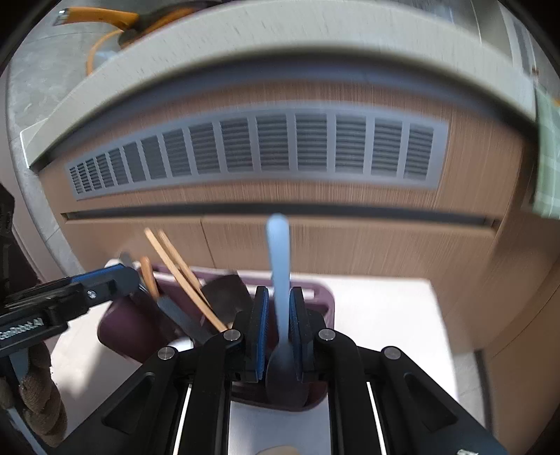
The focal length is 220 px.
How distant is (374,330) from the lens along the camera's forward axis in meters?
0.219

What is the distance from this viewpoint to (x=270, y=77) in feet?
0.520

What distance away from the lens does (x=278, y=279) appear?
138 mm

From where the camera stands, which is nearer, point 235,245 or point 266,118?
point 266,118

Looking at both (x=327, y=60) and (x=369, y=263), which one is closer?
(x=327, y=60)

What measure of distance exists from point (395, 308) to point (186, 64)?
356 mm

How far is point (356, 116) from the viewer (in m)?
0.168

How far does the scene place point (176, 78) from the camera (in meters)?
0.162

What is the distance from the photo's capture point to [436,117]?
147mm

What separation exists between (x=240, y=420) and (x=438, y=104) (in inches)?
14.42

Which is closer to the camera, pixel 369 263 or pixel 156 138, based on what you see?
pixel 156 138

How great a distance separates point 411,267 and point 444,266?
62 mm

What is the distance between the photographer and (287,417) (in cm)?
15.1

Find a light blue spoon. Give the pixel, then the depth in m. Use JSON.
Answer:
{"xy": [280, 273], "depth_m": 0.141}

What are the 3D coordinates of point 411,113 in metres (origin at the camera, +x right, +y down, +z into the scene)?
(0.128, -0.120, 0.154)

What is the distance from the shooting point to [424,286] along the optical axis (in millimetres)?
257

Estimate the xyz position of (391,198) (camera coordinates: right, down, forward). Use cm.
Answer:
(12.4, -4.3, 21.1)

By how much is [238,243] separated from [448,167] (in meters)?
0.278
